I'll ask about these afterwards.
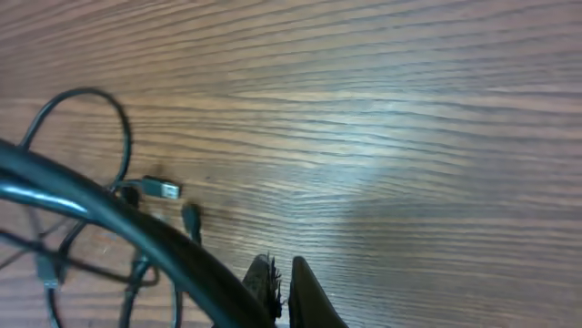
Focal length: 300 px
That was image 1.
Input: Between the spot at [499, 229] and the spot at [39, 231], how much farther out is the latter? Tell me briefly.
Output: Just about 9.6 cm.
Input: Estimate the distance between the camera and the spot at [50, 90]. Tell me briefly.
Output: Close to 28.3 cm.
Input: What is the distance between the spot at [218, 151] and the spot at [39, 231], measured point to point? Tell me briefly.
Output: It comes to 19.9 cm.
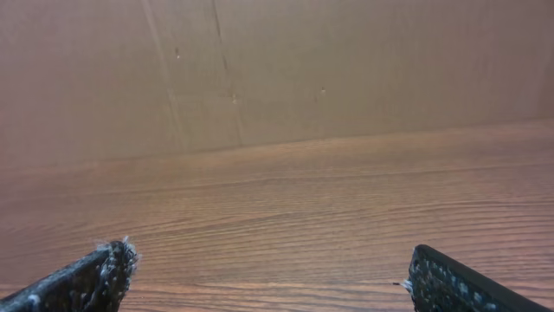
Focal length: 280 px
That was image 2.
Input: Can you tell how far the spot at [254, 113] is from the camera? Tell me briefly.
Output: 62.9 cm from the camera.
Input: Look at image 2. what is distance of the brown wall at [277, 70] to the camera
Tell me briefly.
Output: Close to 58.4 cm.
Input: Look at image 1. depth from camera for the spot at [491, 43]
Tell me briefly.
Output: Its depth is about 18.8 cm.
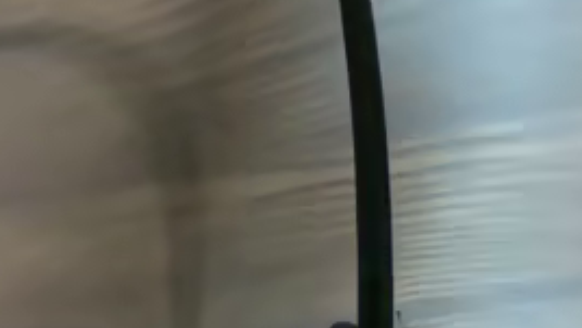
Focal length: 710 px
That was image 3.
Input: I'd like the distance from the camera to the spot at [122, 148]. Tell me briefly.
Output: Approximately 31.6 cm.
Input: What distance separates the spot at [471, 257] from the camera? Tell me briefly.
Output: Estimated at 30.7 cm.
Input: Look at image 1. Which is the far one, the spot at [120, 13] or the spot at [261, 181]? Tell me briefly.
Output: The farther one is the spot at [120, 13].
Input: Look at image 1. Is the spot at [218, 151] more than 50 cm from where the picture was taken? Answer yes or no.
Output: No
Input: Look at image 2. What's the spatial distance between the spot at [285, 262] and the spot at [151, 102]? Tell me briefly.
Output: Approximately 49.3 cm.
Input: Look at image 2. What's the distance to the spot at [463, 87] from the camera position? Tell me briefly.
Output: It's 55.9 cm away.
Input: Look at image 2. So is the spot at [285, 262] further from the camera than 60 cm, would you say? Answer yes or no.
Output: No
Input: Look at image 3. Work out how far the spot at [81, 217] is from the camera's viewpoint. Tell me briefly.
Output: Looks like 32.5 cm.
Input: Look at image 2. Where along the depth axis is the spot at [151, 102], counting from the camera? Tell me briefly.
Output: 64.3 cm or so.
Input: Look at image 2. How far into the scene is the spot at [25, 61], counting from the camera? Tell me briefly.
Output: Somewhere near 63.1 cm.
